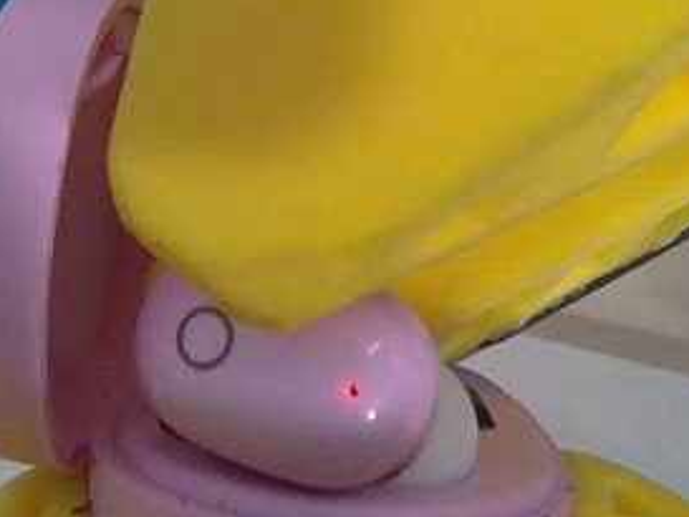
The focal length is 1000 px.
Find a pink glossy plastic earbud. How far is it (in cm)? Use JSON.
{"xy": [321, 407], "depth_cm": 6.2}
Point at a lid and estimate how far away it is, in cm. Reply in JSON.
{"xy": [41, 271], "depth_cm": 6.3}
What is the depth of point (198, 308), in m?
0.065
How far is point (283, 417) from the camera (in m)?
0.063
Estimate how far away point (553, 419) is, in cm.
59.3
